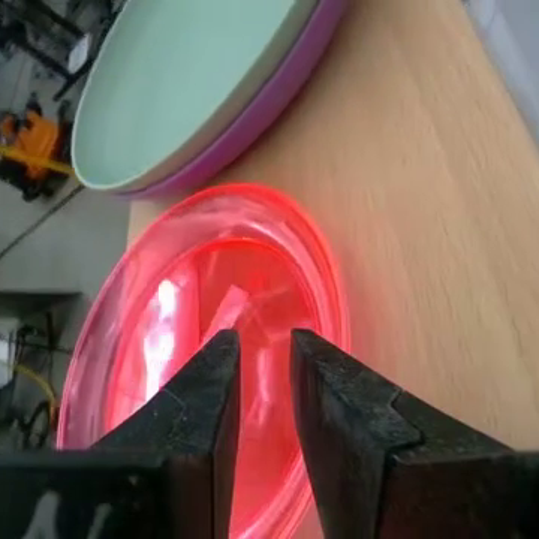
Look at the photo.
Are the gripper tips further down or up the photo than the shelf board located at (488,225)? In the photo, the gripper tips appear further down.
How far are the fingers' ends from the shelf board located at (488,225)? Estimated at 67 millimeters.
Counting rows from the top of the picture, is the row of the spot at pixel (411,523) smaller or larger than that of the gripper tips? The row number is larger for the spot at pixel (411,523).
